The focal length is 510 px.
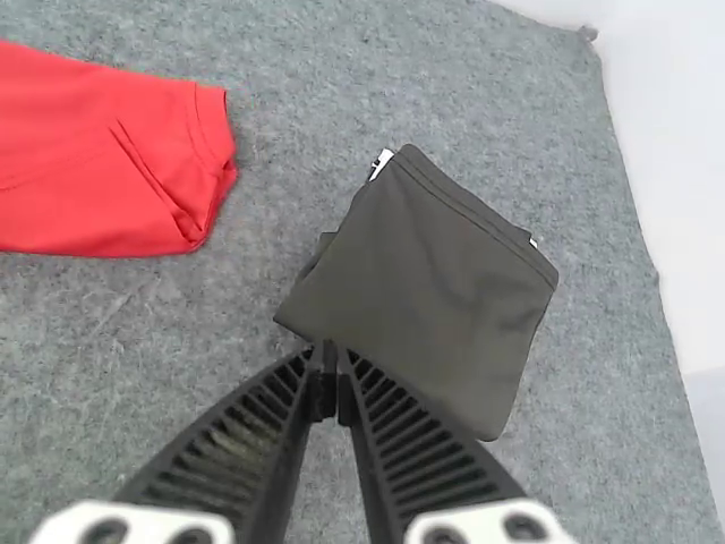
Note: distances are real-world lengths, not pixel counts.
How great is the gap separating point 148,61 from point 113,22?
0.118 feet

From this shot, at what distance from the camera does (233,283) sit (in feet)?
1.06

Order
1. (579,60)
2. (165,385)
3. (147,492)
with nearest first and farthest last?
(147,492) < (165,385) < (579,60)

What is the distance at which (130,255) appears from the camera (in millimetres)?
298

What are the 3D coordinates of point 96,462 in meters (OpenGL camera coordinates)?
(-0.141, -0.097, -0.261)

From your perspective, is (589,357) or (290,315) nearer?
(290,315)

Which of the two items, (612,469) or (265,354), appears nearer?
(265,354)

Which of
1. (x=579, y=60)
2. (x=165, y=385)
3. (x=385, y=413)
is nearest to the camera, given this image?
(x=385, y=413)

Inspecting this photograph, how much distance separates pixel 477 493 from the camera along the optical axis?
0.271ft

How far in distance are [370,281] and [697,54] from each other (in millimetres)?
421

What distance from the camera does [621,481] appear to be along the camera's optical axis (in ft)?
1.35

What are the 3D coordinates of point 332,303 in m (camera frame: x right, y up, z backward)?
(-0.025, -0.018, -0.306)

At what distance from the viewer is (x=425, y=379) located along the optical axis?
313 millimetres

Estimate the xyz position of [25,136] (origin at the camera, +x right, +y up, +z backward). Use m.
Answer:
(-0.194, 0.076, -0.284)

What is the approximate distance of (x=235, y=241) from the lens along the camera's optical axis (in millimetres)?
334

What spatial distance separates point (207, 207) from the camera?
1.020 ft

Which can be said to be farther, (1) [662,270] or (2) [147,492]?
(1) [662,270]

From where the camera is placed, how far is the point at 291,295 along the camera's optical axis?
30.2cm

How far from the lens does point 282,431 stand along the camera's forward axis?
0.325 feet

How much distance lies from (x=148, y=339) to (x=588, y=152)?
465 millimetres

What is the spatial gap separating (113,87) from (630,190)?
497 millimetres

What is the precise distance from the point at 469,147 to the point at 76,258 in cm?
32.6

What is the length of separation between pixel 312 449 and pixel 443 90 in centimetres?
33.7
